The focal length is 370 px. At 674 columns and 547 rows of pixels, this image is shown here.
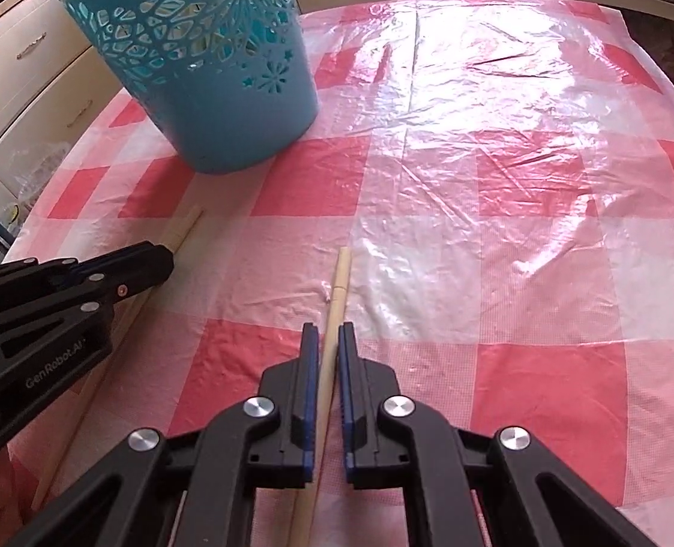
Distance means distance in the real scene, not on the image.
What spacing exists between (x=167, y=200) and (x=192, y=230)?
0.134 ft

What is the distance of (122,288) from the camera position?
13.5cm

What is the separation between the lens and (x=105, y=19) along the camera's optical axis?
0.11 meters

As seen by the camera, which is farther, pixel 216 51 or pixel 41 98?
pixel 41 98

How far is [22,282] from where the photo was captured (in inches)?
4.76

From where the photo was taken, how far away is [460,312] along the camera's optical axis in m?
0.13

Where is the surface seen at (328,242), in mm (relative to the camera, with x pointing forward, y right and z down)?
(162, -4, -14)

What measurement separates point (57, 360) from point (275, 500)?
0.08m

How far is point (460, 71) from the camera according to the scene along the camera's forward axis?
0.20m

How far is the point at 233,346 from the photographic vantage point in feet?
0.48

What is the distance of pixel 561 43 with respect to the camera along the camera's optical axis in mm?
198

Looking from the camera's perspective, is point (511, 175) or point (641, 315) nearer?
point (641, 315)

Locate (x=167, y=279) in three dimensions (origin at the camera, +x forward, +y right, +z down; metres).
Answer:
(0.171, -0.085, 0.004)

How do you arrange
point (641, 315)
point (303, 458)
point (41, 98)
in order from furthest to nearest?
point (41, 98)
point (641, 315)
point (303, 458)

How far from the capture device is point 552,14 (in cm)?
22.2

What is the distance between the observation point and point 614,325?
0.343ft

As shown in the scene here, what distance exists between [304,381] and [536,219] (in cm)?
11.4

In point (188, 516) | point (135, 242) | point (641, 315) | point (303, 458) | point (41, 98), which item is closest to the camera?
point (188, 516)

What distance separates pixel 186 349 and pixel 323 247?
0.248 ft

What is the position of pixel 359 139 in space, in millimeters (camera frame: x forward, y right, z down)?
(193, 12, -73)

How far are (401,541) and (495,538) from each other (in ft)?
0.15

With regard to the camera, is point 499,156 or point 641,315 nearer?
point 641,315

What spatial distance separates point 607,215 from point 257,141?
18.2 centimetres
